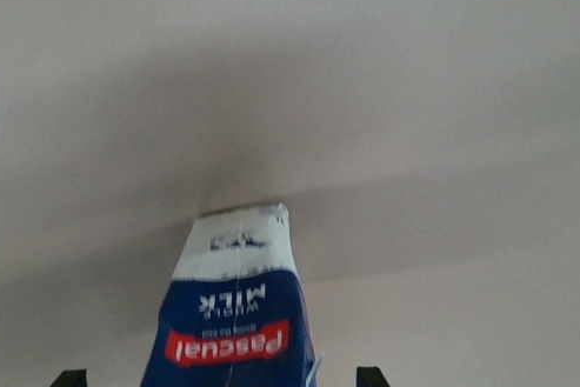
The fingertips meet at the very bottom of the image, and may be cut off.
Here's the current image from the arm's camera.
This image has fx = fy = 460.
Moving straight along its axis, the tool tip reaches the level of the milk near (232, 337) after 4.0 centimetres.
